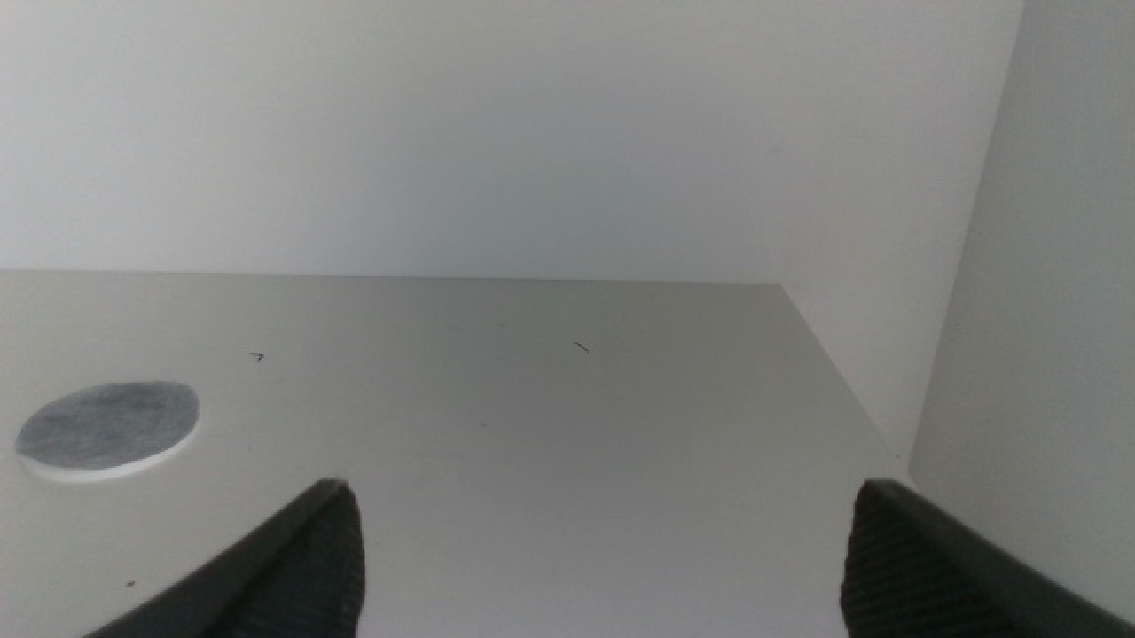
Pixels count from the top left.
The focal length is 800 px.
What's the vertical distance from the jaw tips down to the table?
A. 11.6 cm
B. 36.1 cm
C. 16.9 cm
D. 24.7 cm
C.
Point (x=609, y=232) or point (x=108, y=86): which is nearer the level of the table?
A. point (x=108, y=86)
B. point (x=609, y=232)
B.
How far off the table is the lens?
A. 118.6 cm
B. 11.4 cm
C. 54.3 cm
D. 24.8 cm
D.
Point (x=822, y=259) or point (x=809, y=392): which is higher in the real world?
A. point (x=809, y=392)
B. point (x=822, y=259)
B.
